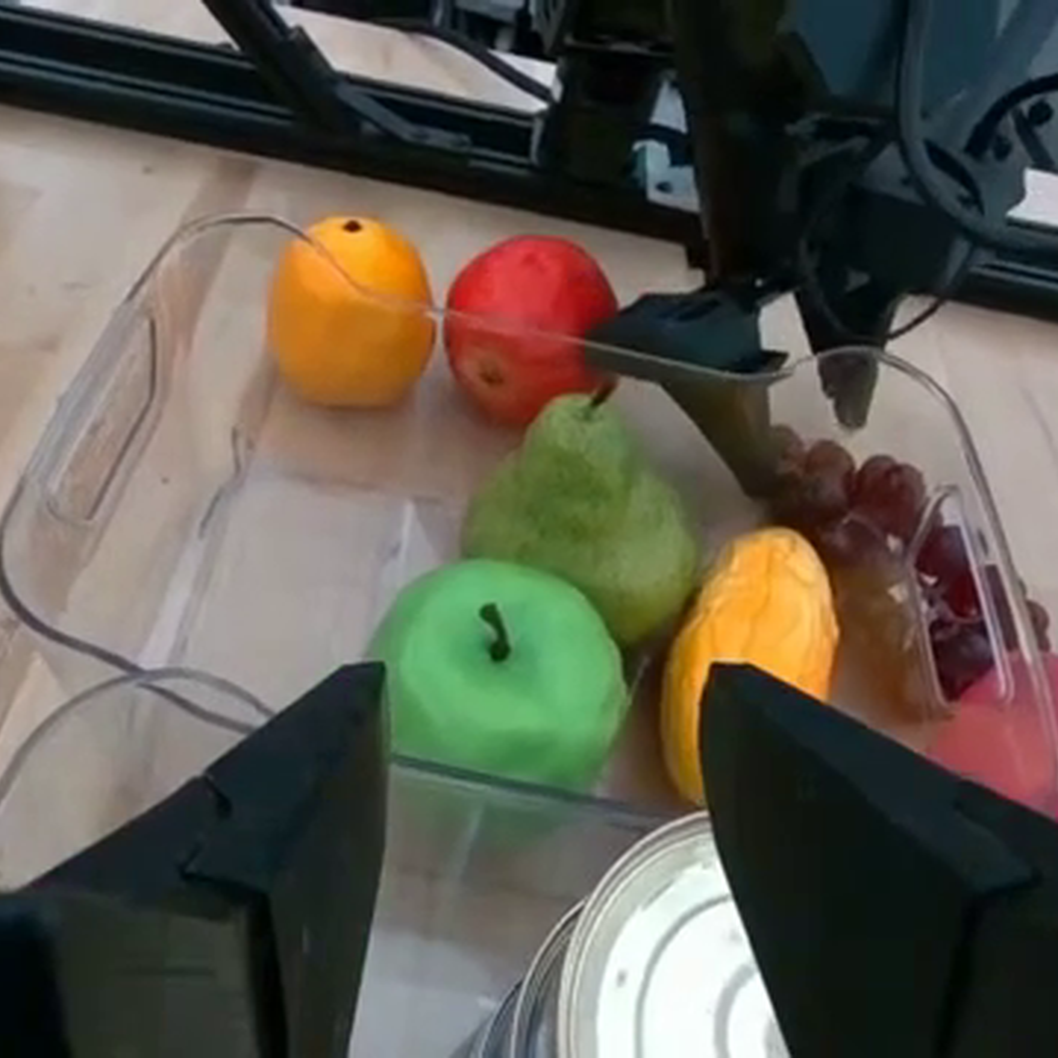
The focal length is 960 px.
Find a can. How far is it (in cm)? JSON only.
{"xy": [642, 983], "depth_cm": 16.1}
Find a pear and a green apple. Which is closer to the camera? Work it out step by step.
Pear: pixel (577, 515), depth ~ 29.6 cm
Green apple: pixel (492, 645), depth ~ 25.3 cm
Depths: 25.3 < 29.6
Closer to the camera: green apple
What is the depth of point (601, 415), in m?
0.298
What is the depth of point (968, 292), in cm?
52.7
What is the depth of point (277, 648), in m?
0.328
